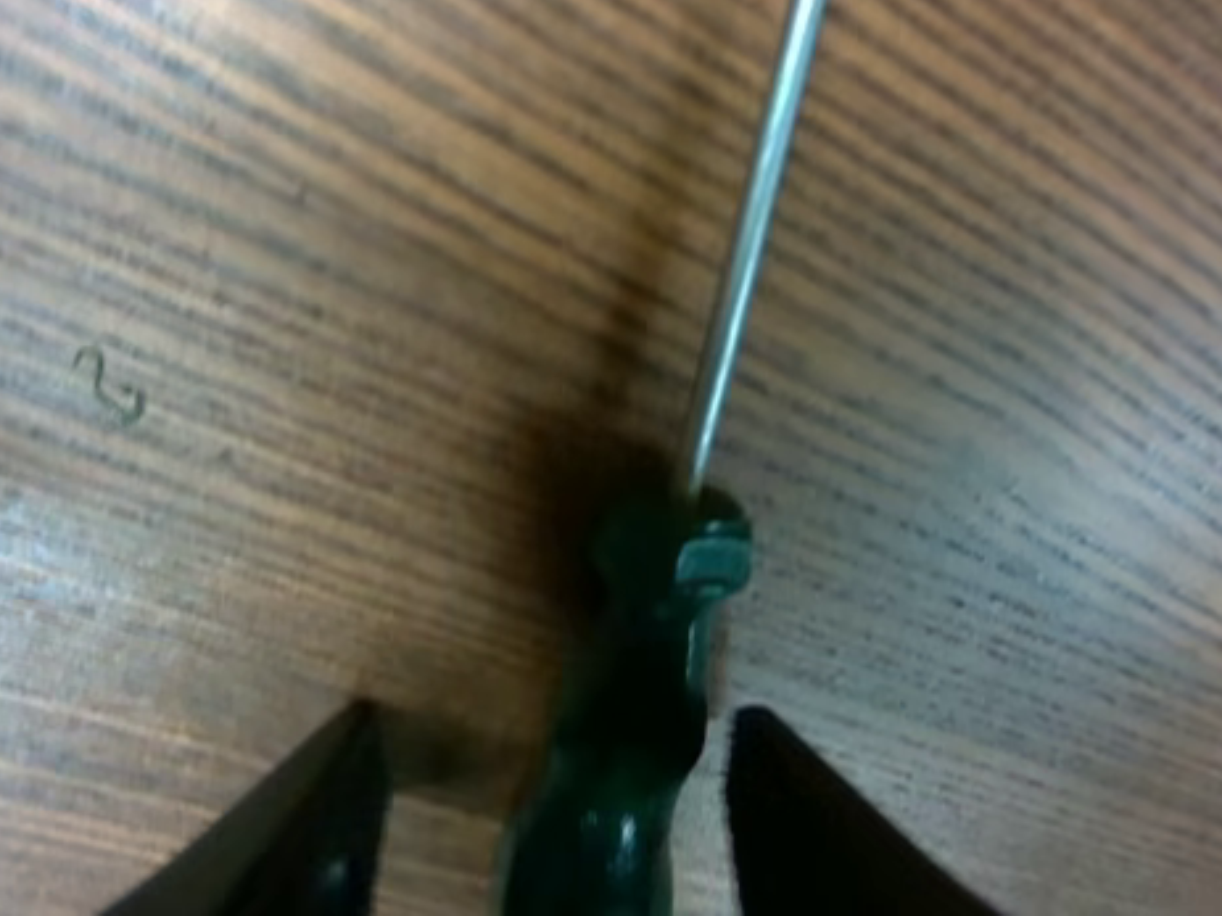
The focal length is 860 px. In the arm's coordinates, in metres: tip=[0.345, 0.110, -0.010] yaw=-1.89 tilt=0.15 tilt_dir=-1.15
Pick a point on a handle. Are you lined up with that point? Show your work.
Handle: at (632, 732)
Spot straight below the gripper: (555, 746)
Offset right in the picture ~ 0.006 m
Offset up in the picture ~ 0.009 m
Picture right, in the arm's axes = (cos(yaw), sin(yaw)) = (cos(-1.89), sin(-1.89)) = (-0.314, -0.949)
Picture up, in the arm's axes = (-sin(yaw), cos(yaw)) = (0.949, -0.314)
Move = offset right * picture right + offset up * picture up = 0.006 * (-0.314, -0.949) + 0.009 * (0.949, -0.314) = (0.007, -0.009) m
Target = tip + move = (0.345, 0.110) + (0.007, -0.009) = (0.352, 0.101) m
Distance to move = sqrt(0.007**2 + (-0.009)**2) = 0.011 m
Lined up (within 0.02 m)? 0.011 < 0.02, so yes
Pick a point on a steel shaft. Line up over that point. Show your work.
Steel shaft: at (753, 230)
Spot straight below the gripper: (555, 746)
Offset right in the picture ~ 0.019 m
Offset up in the picture ~ 0.056 m
Picture right, in the arm's axes = (cos(yaw), sin(yaw)) = (cos(-1.89), sin(-1.89)) = (-0.314, -0.949)
Picture up, in the arm's axes = (-sin(yaw), cos(yaw)) = (0.949, -0.314)
Move = offset right * picture right + offset up * picture up = 0.019 * (-0.314, -0.949) + 0.056 * (0.949, -0.314) = (0.047, -0.036) m
Target = tip + move = (0.345, 0.110) + (0.047, -0.036) = (0.392, 0.074) m
Distance to move = sqrt(0.047**2 + (-0.036)**2) = 0.059 m
Already lined up (within 0.02 m)? 0.059 >= 0.02, so no
